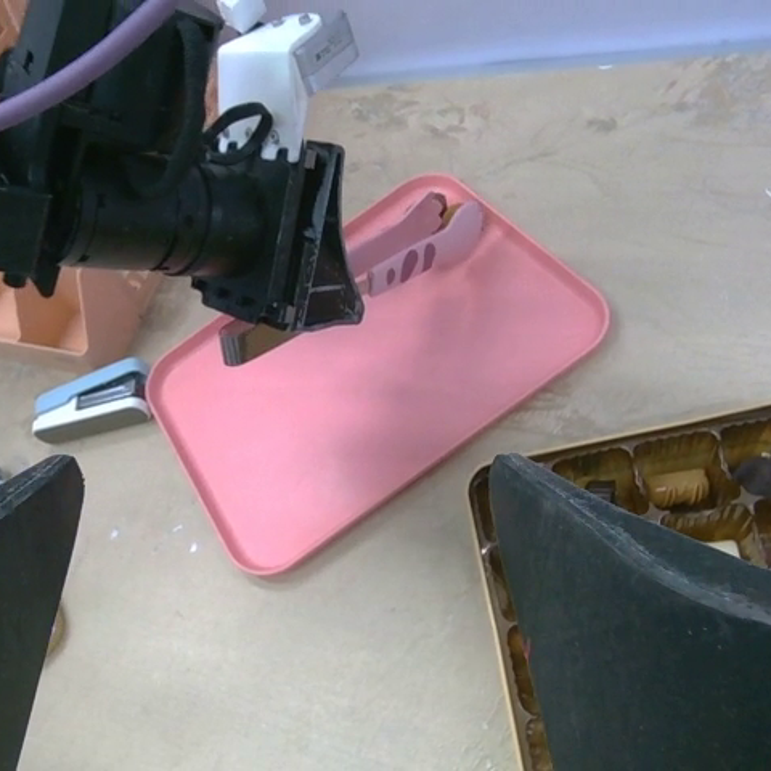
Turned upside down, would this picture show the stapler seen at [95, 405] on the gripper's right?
yes
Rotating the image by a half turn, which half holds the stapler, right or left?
right
